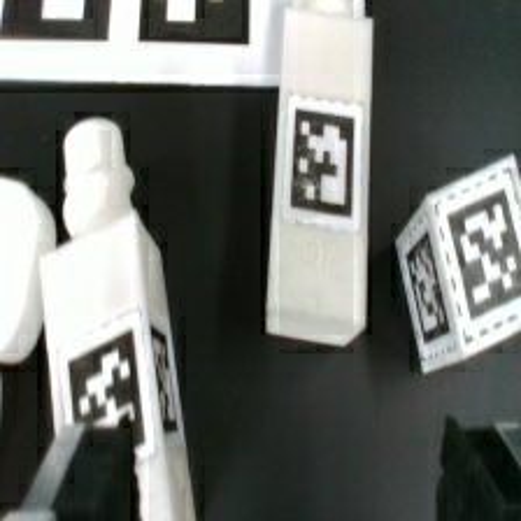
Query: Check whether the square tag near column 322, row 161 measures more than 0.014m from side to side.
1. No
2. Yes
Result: 2.
